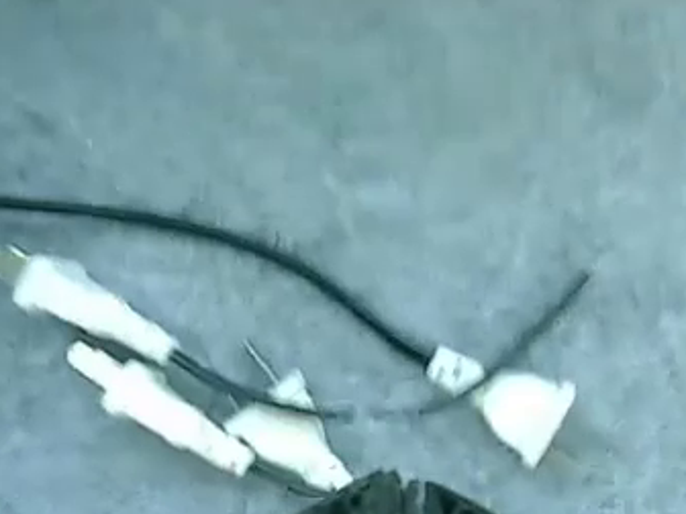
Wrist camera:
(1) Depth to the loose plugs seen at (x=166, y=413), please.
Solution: Approx. 243 mm.
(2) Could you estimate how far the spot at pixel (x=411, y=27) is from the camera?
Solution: Approx. 254 mm.
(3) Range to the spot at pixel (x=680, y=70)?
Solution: Approx. 244 mm.
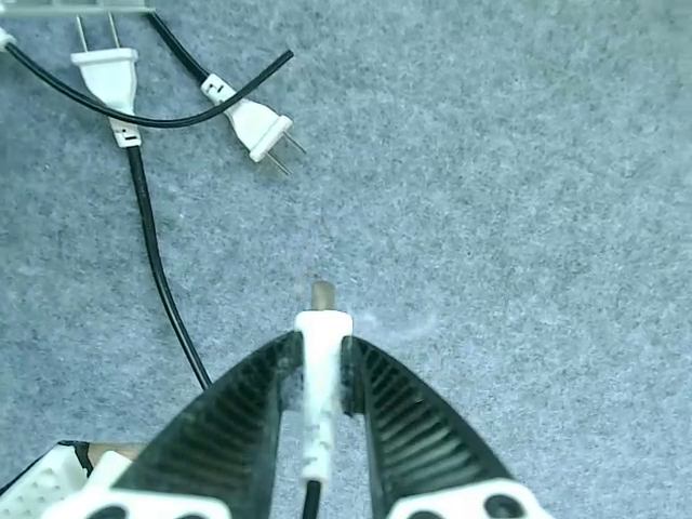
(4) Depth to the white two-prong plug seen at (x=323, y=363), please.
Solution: Approx. 128 mm.
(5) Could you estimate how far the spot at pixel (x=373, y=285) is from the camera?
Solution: Approx. 254 mm.
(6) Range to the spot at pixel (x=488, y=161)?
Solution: Approx. 243 mm.
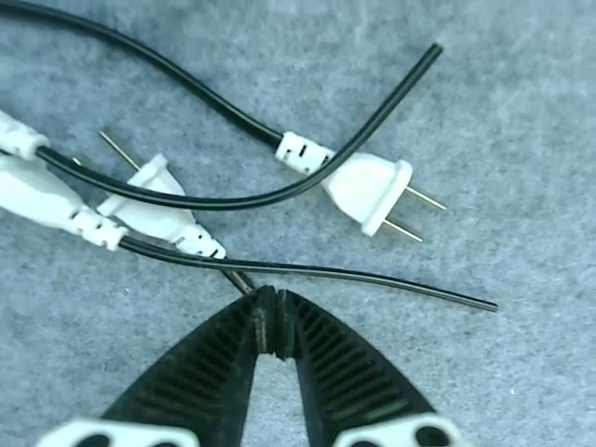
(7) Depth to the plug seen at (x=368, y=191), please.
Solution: Approx. 128 mm.
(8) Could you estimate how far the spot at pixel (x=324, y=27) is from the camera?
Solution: Approx. 117 mm.
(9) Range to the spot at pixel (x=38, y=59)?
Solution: Approx. 122 mm.
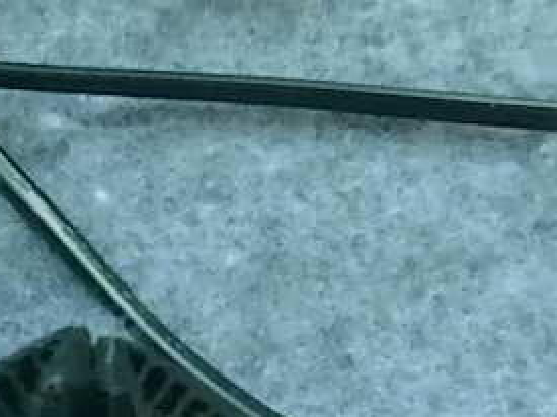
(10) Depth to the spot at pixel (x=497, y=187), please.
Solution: Approx. 144 mm.
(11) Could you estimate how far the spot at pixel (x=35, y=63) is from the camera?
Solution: Approx. 140 mm.
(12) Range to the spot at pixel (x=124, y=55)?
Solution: Approx. 142 mm.
